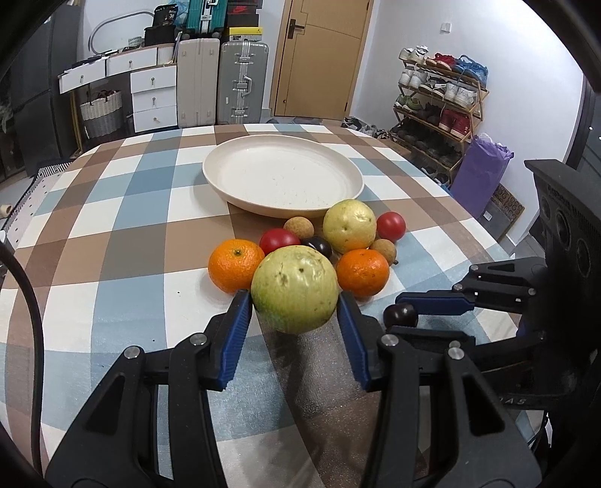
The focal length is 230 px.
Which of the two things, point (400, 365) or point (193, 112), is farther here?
point (193, 112)

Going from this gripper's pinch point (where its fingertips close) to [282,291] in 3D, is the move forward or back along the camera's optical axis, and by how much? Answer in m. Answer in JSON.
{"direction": "back", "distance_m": 0.027}

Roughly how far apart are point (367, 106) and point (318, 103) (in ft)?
1.734

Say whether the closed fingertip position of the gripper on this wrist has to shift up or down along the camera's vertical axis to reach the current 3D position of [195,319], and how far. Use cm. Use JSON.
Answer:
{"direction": "down", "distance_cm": 2.4}

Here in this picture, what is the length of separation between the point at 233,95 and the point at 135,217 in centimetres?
158.3

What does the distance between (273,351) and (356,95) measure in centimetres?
273.5

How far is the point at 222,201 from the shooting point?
244mm

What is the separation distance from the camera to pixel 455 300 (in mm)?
128

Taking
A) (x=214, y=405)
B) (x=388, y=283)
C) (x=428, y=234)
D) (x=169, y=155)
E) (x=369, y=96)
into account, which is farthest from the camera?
(x=369, y=96)

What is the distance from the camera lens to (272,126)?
463 mm

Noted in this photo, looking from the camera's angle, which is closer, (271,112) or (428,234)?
(428,234)

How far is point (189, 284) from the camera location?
162 millimetres

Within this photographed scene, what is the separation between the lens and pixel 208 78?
1268 millimetres

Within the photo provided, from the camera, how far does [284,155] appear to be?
338mm

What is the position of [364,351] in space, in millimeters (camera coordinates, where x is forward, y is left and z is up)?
(75, -26, -43)

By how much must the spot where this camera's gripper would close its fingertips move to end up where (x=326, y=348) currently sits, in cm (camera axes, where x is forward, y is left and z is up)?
(1.2, -2.2, -4.2)

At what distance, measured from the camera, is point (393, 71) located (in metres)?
1.632

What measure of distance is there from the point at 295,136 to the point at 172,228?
12.81 inches

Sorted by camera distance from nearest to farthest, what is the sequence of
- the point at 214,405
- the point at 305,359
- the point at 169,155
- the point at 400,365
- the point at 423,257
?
1. the point at 400,365
2. the point at 214,405
3. the point at 305,359
4. the point at 423,257
5. the point at 169,155

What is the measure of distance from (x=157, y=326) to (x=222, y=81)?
170.0 cm

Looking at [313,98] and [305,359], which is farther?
[313,98]

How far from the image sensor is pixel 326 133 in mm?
481

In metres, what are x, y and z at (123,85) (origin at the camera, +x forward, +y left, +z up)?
(1.084, 1.273, 1.120)

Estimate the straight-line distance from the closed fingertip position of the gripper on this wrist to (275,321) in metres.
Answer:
0.025

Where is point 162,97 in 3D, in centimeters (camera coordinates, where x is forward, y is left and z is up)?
(122.5, 92.9, 97.0)

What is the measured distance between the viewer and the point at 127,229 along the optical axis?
0.190 metres

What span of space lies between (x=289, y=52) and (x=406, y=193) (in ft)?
7.039
